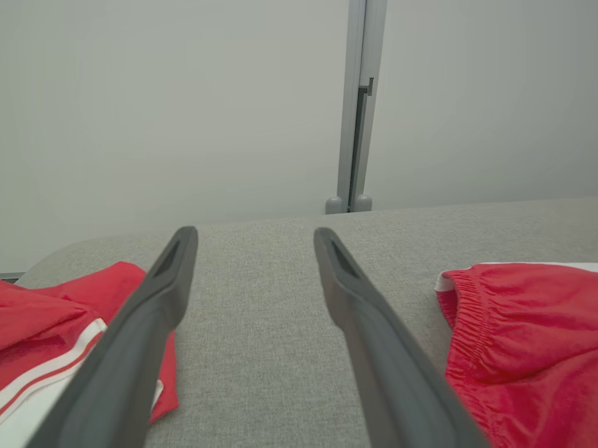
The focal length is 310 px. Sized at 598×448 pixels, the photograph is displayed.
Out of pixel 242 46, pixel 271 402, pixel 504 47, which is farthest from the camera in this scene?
pixel 504 47

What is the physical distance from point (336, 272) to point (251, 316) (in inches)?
7.69

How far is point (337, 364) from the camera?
0.737ft

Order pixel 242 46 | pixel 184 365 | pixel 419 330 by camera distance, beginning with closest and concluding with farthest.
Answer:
pixel 184 365 < pixel 419 330 < pixel 242 46

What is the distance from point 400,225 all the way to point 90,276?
343mm

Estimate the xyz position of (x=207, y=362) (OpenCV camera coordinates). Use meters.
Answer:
(-0.069, 0.104, 0.224)

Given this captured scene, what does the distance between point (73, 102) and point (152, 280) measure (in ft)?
2.209

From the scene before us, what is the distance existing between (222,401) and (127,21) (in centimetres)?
61.8

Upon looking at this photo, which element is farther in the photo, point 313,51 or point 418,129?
point 418,129

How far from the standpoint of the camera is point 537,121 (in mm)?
694

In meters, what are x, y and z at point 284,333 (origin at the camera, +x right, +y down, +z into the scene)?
(-0.012, 0.088, 0.248)

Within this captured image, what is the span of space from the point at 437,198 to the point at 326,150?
305 millimetres

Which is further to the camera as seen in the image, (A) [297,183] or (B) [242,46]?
(A) [297,183]

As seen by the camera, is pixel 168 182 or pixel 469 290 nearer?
pixel 469 290

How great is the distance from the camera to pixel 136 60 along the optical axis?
1.728 ft

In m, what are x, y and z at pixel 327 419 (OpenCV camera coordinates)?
(0.017, 0.122, 0.194)

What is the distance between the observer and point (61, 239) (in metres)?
0.698

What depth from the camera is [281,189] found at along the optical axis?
70.5 cm

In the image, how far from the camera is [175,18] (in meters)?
0.504

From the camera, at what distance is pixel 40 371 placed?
0.181 meters

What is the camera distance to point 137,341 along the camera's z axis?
2.43 inches

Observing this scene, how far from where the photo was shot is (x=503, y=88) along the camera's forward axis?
647 mm

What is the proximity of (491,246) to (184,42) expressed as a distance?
57.4 cm
